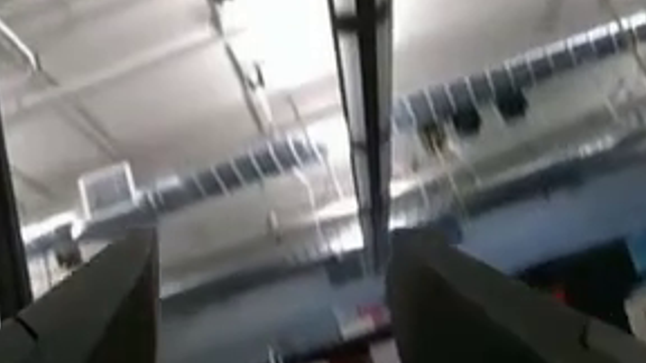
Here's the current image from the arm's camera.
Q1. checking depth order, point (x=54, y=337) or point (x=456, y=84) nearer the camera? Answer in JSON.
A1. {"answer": "point (x=54, y=337)"}

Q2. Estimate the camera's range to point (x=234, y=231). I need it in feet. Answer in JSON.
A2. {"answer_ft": 17.5}

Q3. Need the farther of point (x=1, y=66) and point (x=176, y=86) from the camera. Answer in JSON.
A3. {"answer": "point (x=176, y=86)"}

